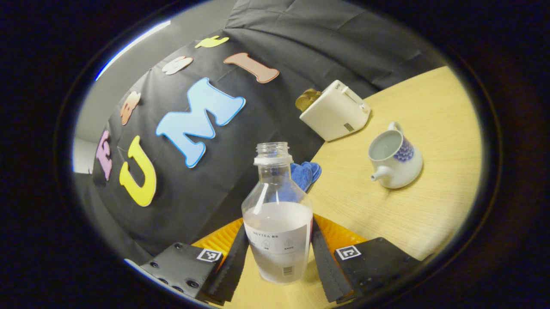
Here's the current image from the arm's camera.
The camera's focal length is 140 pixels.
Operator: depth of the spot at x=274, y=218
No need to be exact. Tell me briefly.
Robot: 10 centimeters.
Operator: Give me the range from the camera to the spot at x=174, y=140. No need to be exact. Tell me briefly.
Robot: Depth: 49 centimeters.
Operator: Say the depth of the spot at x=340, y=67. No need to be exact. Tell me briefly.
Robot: Roughly 49 centimeters.
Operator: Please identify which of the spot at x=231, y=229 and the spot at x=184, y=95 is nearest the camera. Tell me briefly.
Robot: Looks like the spot at x=231, y=229.
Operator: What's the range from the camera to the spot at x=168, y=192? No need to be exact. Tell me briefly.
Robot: Looks like 48 centimeters.
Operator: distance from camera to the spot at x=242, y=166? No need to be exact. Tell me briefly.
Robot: Close to 54 centimeters.
